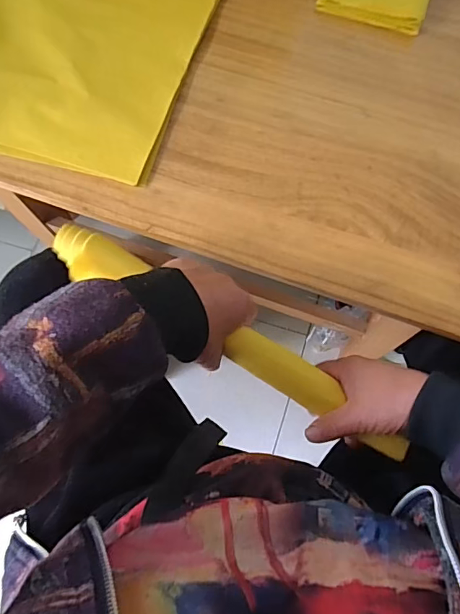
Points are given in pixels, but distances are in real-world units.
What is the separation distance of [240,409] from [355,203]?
506 millimetres

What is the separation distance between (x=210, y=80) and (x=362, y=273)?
0.277 metres

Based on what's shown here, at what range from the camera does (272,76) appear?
1.689 feet

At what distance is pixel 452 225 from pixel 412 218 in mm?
41

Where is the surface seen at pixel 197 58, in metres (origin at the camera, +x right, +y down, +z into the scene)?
(-0.035, -0.281, 0.519)

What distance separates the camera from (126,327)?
27.3cm

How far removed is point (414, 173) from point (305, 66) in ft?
0.590

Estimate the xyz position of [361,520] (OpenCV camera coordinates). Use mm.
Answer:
(83, 134, 276)

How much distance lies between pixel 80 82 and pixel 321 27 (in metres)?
0.284

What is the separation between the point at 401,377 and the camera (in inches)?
13.63

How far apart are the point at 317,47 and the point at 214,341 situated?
393mm

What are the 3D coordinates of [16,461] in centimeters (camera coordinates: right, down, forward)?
(-11.2, 8.2, 24.9)

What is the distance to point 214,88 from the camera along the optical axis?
509 mm

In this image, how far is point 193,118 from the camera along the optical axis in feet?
1.637

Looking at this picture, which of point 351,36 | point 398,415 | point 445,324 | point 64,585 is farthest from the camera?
point 351,36

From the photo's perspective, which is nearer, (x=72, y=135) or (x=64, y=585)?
(x=64, y=585)

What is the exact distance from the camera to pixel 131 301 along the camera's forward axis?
28.1cm

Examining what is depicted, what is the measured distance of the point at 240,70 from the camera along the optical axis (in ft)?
1.697

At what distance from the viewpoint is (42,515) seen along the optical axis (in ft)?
1.332

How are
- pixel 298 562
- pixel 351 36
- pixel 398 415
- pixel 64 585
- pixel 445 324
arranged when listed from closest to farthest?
pixel 64 585
pixel 298 562
pixel 398 415
pixel 445 324
pixel 351 36

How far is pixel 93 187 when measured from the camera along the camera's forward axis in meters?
0.481

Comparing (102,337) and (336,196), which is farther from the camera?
(336,196)

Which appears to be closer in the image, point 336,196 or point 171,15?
point 336,196
